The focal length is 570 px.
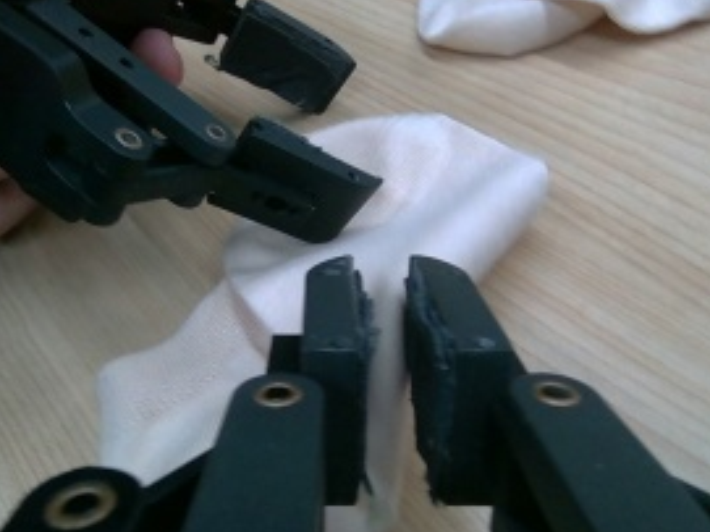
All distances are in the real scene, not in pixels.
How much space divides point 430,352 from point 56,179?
84 millimetres

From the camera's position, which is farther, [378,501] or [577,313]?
[577,313]

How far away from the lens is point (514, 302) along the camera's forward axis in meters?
0.145

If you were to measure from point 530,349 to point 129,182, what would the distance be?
97 millimetres

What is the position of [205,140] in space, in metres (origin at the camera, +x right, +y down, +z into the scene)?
(-0.032, -0.027, 0.120)

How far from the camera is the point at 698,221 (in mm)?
153

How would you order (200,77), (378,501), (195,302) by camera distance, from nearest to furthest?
(378,501)
(195,302)
(200,77)

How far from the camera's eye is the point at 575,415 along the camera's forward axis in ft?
0.219

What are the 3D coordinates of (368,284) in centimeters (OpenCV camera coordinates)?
(0.3, 0.4, 12.1)

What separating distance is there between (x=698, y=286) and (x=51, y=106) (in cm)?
15.0

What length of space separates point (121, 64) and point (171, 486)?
9.3cm

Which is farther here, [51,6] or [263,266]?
[263,266]

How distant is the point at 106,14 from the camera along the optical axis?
155 mm

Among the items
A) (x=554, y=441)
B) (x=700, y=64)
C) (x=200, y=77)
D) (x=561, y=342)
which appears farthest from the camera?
(x=200, y=77)

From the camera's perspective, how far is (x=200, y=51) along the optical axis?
239mm

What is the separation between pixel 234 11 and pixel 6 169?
0.092 m

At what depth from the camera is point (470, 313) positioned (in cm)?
8.4

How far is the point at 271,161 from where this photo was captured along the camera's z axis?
13.5cm

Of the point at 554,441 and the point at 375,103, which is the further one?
the point at 375,103

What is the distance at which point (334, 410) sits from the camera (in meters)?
0.076

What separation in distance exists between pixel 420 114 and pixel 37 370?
13.3 cm

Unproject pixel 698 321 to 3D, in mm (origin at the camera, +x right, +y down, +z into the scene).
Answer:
(81, 13, 136)

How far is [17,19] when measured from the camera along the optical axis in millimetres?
106
